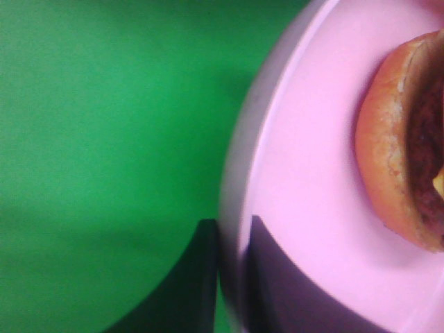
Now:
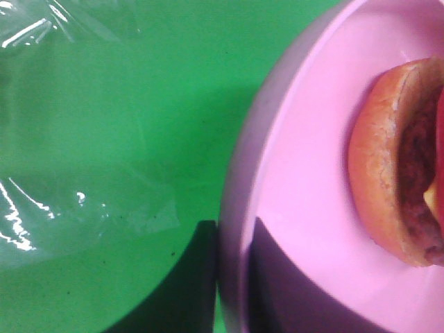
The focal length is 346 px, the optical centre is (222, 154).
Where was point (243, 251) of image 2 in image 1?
moved
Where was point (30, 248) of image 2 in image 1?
out of view
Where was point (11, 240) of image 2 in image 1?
out of view
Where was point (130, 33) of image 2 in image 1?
out of view
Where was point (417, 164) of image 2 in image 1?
moved
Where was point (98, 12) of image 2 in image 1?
out of view
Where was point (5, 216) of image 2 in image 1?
out of view
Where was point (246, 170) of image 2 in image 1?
moved
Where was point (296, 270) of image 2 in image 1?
on the gripper
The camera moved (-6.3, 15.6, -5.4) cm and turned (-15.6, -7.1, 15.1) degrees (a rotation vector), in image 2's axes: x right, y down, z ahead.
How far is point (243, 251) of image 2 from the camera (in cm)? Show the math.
Match in image 1: it moved, so can't triangulate
Depth by eye ~ 9.7 cm
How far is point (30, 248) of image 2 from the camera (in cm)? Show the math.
Match in image 1: out of view, so can't triangulate
Depth by eye ~ 22.1 cm
